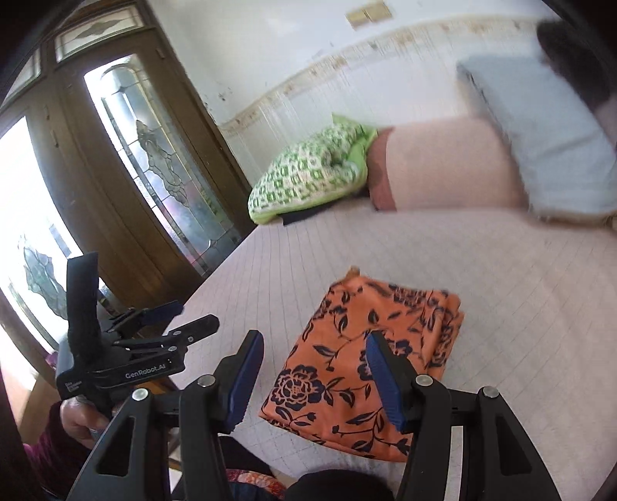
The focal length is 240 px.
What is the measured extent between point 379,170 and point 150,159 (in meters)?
1.07

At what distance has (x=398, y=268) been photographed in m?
0.48

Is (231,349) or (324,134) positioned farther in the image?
(324,134)

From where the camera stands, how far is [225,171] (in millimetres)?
1235

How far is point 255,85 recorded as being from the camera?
93.0cm

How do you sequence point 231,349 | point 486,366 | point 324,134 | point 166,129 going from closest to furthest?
point 486,366, point 231,349, point 324,134, point 166,129

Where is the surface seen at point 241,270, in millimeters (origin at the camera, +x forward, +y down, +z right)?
(797, 4, -242)

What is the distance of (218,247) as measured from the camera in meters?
1.24

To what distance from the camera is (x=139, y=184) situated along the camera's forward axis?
0.87 meters

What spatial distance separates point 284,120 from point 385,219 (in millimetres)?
795

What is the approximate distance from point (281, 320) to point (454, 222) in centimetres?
49.2

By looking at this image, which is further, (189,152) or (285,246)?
(189,152)

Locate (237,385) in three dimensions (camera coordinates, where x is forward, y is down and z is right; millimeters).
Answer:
(82, 46, -29)

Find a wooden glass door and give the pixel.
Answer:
(127, 162)

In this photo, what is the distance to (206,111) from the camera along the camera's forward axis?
106.3 centimetres

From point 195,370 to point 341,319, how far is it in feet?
1.44

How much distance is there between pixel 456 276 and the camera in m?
0.39

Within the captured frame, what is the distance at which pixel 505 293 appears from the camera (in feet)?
1.01
